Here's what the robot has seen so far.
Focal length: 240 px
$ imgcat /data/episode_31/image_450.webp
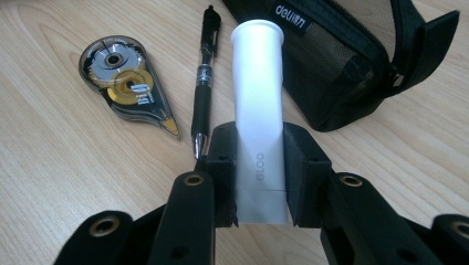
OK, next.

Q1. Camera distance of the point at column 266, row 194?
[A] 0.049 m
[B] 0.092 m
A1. [B] 0.092 m

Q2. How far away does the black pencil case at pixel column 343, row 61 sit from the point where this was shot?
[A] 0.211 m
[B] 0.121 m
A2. [B] 0.121 m

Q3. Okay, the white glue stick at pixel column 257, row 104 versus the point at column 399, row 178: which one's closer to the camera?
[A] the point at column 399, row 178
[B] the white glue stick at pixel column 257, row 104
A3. [B] the white glue stick at pixel column 257, row 104

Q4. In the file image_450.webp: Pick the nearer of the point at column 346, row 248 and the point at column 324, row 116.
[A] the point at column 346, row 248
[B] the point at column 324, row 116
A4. [A] the point at column 346, row 248

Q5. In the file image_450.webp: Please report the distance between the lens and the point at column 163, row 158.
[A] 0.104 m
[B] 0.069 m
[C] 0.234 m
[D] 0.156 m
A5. [D] 0.156 m

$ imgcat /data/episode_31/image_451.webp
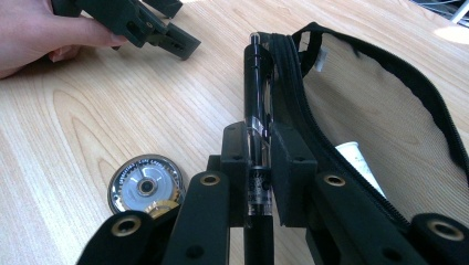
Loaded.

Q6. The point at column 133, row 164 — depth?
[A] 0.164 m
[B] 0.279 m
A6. [A] 0.164 m

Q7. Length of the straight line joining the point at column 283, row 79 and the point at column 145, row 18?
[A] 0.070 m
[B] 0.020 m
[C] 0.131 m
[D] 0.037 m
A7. [C] 0.131 m

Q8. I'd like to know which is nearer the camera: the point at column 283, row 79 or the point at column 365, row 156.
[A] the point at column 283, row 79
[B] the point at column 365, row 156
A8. [A] the point at column 283, row 79

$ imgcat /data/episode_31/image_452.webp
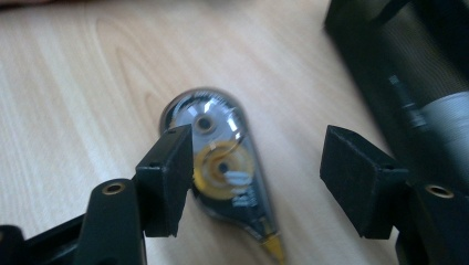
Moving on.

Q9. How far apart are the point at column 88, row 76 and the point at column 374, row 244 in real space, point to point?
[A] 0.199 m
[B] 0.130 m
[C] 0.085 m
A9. [A] 0.199 m

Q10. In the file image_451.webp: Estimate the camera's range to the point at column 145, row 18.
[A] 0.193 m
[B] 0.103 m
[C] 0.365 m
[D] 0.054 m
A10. [A] 0.193 m

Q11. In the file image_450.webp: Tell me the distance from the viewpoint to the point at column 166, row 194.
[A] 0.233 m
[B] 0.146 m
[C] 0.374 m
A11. [B] 0.146 m

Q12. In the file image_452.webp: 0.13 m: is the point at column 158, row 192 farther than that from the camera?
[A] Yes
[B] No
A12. [B] No

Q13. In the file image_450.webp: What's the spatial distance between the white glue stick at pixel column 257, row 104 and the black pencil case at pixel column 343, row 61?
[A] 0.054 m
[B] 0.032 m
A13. [A] 0.054 m

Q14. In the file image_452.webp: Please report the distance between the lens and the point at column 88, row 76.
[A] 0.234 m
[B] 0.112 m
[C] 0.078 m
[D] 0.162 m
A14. [D] 0.162 m

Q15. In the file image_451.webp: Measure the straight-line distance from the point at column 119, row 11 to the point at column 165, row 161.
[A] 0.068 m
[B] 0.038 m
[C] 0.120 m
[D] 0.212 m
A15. [C] 0.120 m

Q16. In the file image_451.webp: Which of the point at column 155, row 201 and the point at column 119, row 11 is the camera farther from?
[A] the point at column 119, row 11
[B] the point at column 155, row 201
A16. [A] the point at column 119, row 11

